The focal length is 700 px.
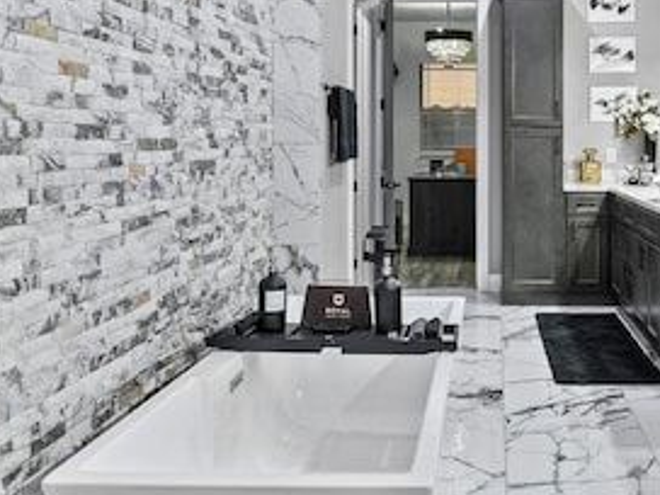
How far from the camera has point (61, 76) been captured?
169 cm

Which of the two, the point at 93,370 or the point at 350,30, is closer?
the point at 93,370

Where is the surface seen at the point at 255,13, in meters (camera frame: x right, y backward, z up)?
(-0.29, -2.81, 0.93)

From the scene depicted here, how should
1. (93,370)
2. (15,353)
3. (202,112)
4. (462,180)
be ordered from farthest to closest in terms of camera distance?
(462,180) → (202,112) → (93,370) → (15,353)

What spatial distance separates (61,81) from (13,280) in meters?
0.44

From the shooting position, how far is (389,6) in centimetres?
366

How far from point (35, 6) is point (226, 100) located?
103 centimetres

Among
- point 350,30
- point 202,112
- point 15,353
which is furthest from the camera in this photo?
point 350,30

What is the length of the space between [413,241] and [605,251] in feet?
10.9

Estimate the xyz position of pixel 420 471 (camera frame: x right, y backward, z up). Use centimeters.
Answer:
(20, -152, -45)

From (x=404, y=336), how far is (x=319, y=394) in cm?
33

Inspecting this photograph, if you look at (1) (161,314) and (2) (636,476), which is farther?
(2) (636,476)

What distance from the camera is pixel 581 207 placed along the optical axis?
502cm

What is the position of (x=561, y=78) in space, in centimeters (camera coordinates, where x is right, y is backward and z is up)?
(175, -499, 126)

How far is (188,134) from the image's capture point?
232 centimetres

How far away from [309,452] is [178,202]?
2.97 ft

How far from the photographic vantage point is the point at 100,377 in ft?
6.36

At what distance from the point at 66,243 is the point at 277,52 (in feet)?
8.39

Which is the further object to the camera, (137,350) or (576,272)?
(576,272)

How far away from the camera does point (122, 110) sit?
194cm

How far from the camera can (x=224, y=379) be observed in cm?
234

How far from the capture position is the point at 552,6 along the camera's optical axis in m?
4.92

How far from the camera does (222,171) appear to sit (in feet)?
8.47
